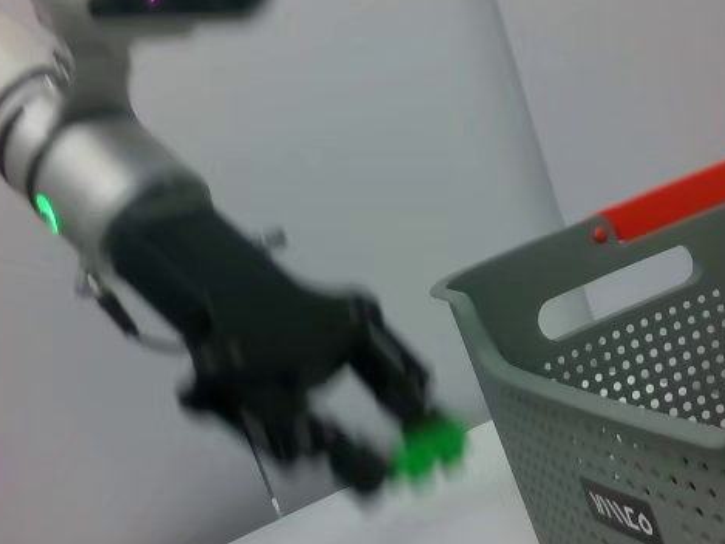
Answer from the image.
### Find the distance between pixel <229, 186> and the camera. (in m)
Approx. 0.83 m

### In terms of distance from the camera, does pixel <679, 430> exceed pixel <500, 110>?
No

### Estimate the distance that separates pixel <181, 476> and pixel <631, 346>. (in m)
Approx. 0.41 m

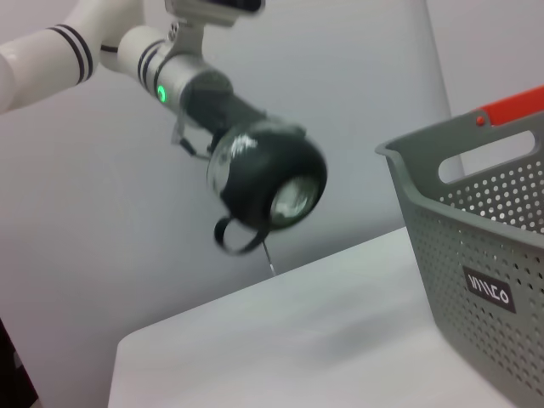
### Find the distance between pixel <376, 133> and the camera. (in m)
Approx. 0.83 m

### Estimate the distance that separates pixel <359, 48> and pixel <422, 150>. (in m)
Approx. 0.34 m

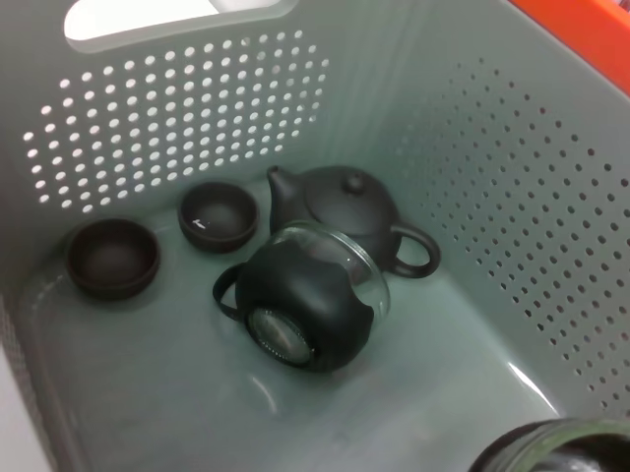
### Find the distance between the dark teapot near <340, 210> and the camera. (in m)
Approx. 0.33 m

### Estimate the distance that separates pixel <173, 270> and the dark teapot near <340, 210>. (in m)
Approx. 0.10 m

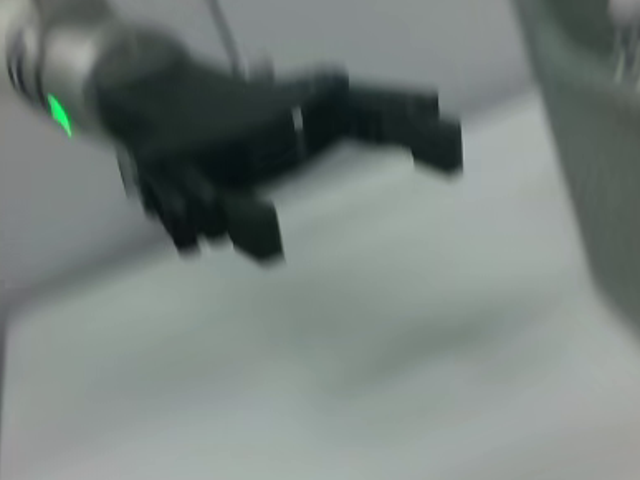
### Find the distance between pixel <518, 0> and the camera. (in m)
Approx. 0.44 m

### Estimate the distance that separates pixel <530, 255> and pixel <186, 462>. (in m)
Approx. 0.24 m

